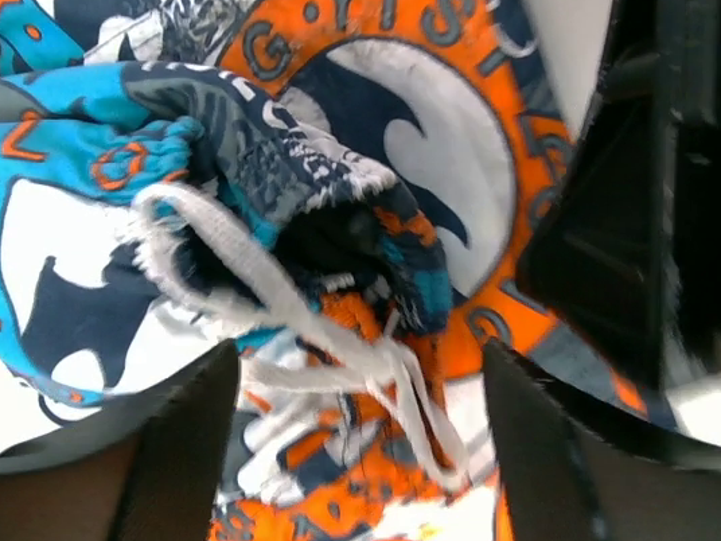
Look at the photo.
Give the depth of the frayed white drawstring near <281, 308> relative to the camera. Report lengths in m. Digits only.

0.15

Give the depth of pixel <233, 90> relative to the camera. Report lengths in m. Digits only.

0.15

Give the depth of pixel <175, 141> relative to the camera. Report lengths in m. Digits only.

0.15

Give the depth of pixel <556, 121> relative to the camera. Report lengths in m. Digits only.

0.18

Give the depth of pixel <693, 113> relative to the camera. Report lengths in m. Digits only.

0.08

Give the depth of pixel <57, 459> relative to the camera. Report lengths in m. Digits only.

0.07

